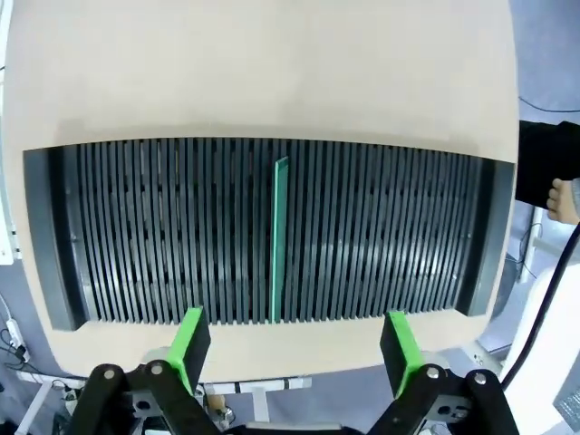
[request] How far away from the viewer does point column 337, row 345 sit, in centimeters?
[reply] About 35.7 centimeters from the camera.
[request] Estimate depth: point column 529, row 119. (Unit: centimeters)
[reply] Somewhere near 126.2 centimeters.
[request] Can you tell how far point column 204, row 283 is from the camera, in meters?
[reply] I'd say 0.293 meters.
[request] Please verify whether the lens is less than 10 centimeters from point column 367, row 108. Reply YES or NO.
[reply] NO
